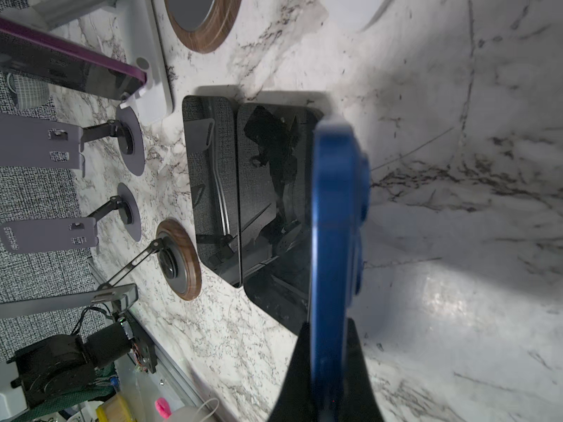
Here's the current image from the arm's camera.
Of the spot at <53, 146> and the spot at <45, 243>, the spot at <53, 146> is lower.
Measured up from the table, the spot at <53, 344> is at 107 millimeters.
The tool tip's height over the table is 52 millimeters.
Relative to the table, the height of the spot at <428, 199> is 0 millimeters.
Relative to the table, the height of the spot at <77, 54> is 62 millimeters.
